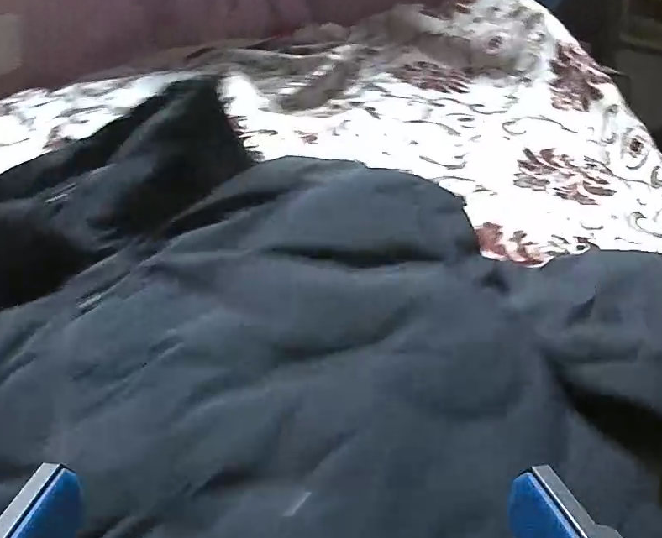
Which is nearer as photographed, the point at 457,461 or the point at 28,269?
the point at 457,461

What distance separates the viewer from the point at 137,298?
273 mm

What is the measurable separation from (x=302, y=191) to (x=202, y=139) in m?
0.084

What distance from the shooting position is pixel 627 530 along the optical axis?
0.163m

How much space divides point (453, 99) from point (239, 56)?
38.6cm

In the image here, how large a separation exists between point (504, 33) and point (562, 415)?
2.958ft

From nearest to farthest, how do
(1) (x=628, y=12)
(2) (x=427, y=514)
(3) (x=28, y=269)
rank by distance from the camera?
(2) (x=427, y=514) → (3) (x=28, y=269) → (1) (x=628, y=12)

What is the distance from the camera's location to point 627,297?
0.277 m

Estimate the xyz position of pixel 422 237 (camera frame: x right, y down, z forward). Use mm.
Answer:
(54, -19, 306)

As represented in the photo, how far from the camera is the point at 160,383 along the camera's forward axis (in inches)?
8.71

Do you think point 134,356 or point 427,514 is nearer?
point 427,514

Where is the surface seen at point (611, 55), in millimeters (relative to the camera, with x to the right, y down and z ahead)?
(633, -494, 981)

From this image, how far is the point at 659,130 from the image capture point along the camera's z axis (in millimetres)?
1452

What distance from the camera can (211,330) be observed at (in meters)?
0.243

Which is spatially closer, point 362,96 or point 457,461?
point 457,461

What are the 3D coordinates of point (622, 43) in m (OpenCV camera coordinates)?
(0.675, -0.536, 0.983)

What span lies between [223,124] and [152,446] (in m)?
0.240

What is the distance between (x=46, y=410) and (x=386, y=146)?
0.463 m

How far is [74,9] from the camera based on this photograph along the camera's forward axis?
0.901 metres

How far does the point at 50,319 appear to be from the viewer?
27.6 cm

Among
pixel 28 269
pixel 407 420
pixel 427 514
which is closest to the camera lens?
pixel 427 514

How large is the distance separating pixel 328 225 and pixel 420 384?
121 mm

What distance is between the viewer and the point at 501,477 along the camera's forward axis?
18.1cm
